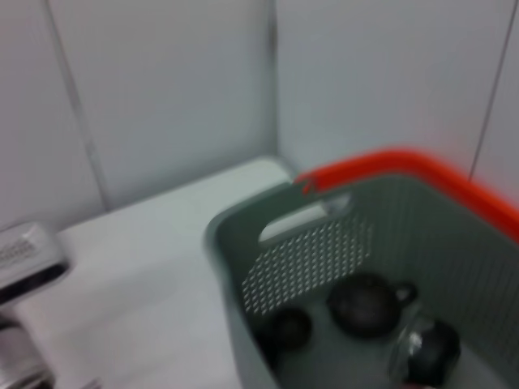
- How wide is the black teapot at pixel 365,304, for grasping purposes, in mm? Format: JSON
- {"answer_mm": 80}
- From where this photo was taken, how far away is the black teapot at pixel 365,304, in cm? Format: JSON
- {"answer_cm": 54.4}
